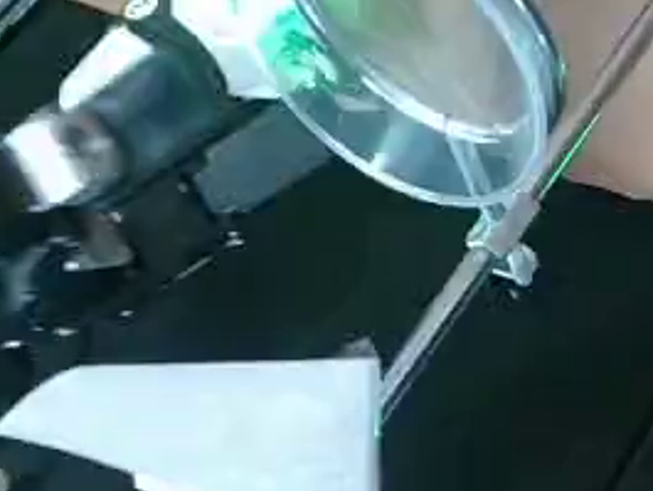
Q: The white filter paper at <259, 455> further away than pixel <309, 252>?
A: Nope.
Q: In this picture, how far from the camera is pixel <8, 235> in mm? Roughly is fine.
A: 285
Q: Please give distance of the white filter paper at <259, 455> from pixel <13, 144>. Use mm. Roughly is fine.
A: 188
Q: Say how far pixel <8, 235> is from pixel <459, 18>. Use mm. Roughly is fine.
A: 144
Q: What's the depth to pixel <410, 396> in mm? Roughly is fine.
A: 953
